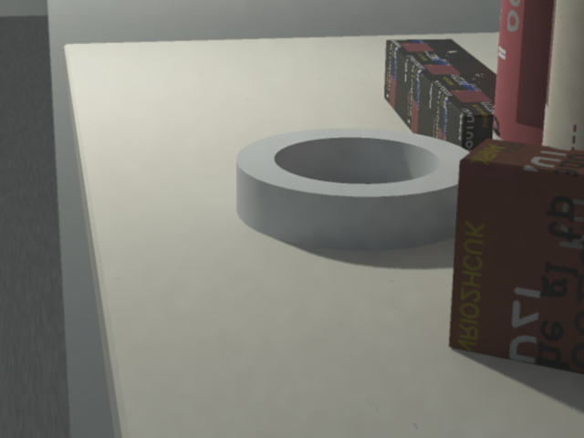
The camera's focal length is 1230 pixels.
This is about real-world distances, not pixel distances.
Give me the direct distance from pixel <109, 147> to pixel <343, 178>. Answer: Approximately 0.139 metres.
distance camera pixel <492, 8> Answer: Approximately 1.078 metres.
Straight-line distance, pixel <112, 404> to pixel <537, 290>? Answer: Approximately 0.150 metres.
